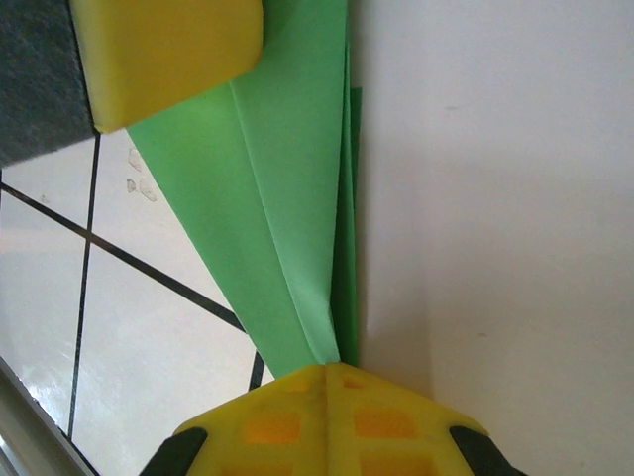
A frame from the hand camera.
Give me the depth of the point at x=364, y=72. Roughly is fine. approximately 0.09m
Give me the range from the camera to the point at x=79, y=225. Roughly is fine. approximately 0.16m
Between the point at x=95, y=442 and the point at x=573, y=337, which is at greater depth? the point at x=95, y=442
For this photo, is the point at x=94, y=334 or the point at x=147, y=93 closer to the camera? the point at x=147, y=93
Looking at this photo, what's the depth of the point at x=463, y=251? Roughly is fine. approximately 0.08m
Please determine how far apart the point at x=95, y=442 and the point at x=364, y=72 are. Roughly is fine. approximately 0.18m
